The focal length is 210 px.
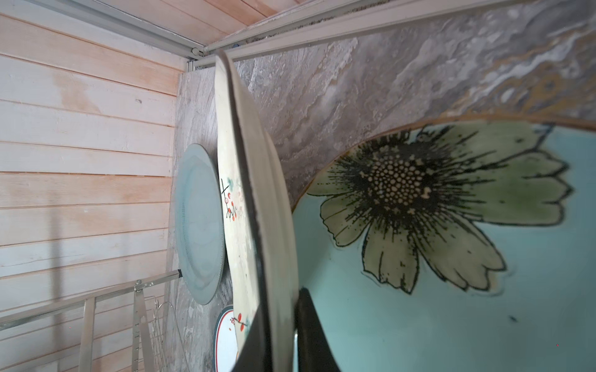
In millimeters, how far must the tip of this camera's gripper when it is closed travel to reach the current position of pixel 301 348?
30

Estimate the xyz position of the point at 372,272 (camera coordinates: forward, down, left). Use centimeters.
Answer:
(11.8, 4.8, -5.0)

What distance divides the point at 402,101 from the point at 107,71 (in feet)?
1.76

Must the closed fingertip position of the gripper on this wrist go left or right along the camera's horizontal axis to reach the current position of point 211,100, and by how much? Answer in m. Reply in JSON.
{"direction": "left", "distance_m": 0.110}

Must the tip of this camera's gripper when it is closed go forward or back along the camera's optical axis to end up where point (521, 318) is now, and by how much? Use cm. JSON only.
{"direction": "back", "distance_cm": 1.9}

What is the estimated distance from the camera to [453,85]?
9.5 centimetres

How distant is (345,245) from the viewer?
0.13m

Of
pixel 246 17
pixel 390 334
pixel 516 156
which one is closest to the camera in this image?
pixel 516 156

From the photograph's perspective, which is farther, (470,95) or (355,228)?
(355,228)

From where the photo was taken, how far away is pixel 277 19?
224mm

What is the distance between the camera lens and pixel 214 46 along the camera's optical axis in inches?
15.69

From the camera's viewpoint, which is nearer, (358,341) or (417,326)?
(417,326)

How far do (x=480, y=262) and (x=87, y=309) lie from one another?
477 millimetres

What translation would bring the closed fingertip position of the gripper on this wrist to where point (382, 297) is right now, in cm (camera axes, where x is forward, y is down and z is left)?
(2.0, 0.8, -5.5)

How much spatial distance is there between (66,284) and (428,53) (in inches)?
29.18

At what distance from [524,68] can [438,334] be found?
109mm

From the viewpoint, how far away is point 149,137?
1.594 ft

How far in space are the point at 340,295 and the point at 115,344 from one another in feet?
2.56

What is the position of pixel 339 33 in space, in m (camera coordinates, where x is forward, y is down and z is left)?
(0.142, -0.095, -0.038)

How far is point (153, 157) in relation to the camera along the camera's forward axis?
1.650 ft

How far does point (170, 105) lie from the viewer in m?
0.49

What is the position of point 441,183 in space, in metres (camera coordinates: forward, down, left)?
(0.091, 0.001, -0.069)

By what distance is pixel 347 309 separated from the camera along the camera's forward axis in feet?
0.41

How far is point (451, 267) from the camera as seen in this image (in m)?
0.09

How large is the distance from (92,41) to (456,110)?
56.7cm

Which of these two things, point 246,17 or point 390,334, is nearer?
point 390,334

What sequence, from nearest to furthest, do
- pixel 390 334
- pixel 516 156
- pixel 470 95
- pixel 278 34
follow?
pixel 516 156 → pixel 470 95 → pixel 390 334 → pixel 278 34
